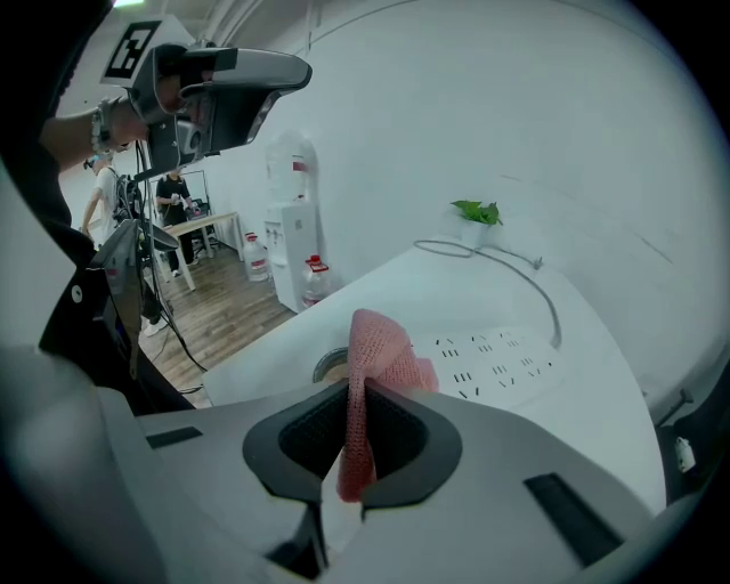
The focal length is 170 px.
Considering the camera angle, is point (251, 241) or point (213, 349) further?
point (251, 241)

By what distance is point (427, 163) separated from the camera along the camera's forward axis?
666mm

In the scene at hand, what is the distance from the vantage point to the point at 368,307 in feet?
0.860

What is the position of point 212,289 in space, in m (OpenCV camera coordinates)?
(-1.904, -0.049, 1.769)

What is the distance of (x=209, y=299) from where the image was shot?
62.80 inches

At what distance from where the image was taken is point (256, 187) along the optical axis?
1.565 meters

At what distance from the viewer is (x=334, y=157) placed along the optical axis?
0.918 metres

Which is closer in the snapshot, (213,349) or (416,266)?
(416,266)

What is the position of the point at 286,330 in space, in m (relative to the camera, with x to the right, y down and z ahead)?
(-0.101, 0.048, 0.212)

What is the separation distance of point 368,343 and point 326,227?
1241 mm

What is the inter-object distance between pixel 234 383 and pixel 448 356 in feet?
0.706

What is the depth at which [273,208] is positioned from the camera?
1018 mm

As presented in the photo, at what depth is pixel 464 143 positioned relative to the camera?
0.535 m

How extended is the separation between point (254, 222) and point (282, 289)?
3.811ft

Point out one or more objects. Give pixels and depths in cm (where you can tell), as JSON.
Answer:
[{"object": "cloth", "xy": [373, 375]}, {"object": "power strip", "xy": [502, 356], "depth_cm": 14.2}]

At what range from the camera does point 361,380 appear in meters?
0.097

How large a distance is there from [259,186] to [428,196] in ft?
5.777

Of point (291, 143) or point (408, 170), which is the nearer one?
point (408, 170)
